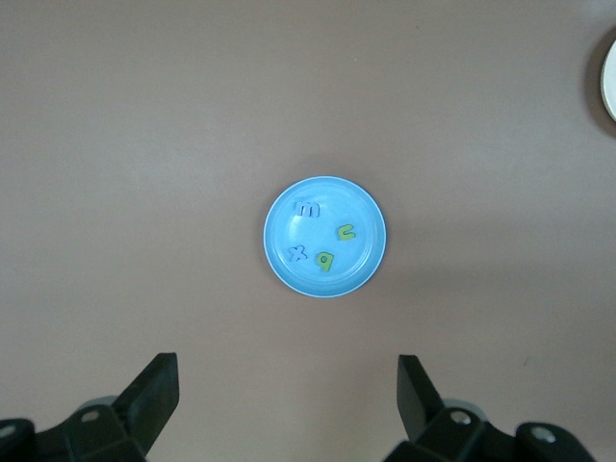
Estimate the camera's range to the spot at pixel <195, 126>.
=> 61.2 centimetres
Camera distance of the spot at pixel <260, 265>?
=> 63.8 centimetres
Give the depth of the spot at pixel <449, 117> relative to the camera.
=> 61.1 centimetres
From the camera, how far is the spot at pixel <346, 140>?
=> 61.6 centimetres
